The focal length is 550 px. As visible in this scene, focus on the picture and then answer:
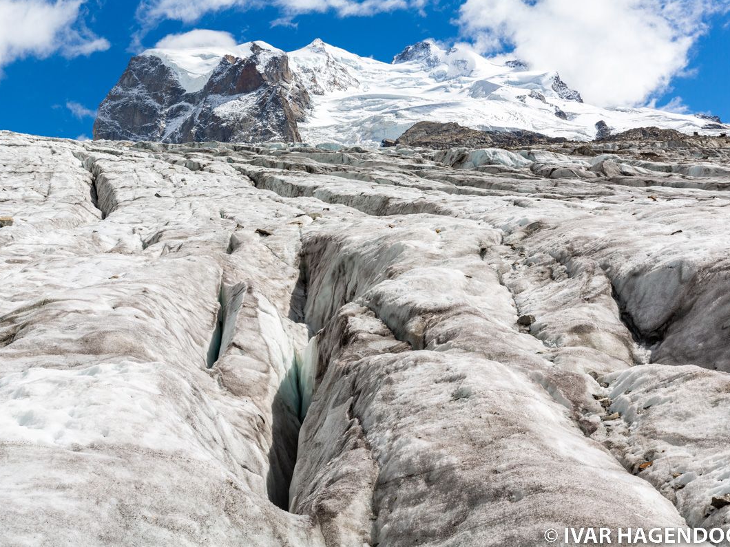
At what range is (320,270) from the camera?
2367 cm

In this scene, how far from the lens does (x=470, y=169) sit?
6272 centimetres

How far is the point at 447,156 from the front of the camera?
73305 mm

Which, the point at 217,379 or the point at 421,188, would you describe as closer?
the point at 217,379

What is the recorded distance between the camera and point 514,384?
904cm

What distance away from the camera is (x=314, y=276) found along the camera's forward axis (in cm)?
2412

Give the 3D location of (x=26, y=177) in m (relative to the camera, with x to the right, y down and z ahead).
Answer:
(-33.23, -9.40, 54.00)

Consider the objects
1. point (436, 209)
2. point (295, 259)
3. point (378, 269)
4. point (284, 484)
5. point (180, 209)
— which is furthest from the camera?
point (180, 209)

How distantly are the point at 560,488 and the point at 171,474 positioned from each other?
14.8ft

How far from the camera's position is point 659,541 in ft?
17.1

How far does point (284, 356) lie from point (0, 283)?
32.7 feet

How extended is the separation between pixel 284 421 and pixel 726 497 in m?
9.98

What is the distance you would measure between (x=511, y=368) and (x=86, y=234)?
27.9 m

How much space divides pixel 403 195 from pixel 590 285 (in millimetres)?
27017

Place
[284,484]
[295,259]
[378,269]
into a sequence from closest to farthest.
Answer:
[284,484] → [378,269] → [295,259]

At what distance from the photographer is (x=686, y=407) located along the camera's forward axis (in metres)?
7.74

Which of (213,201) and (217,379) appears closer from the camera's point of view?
(217,379)

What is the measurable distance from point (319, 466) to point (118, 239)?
84.9 feet

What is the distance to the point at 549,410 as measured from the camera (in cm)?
856

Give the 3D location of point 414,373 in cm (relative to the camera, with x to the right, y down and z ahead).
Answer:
(86, 177, 975)

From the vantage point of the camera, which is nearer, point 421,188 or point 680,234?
point 680,234

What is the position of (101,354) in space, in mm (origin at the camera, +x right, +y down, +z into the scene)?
(-5199, 1603, 10873)

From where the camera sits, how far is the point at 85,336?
37.8 feet
